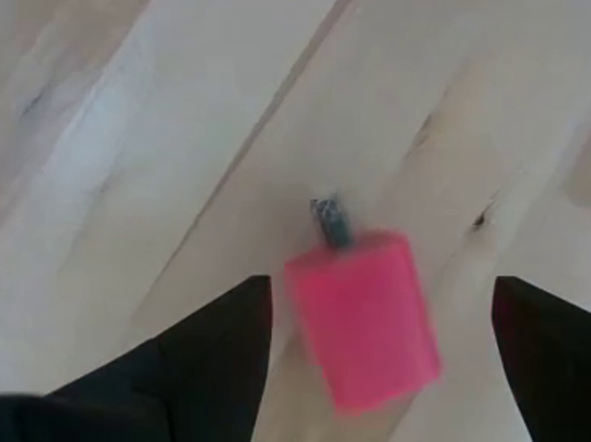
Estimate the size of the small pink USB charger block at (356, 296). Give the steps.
Physical size ≈ 6.1 cm
Edges: (329, 199), (387, 403)
Size in the image = √((387 − 329)² + (403 − 199)²) = 212 px
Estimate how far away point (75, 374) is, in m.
0.149
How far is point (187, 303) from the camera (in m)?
0.154
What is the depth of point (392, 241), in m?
0.138
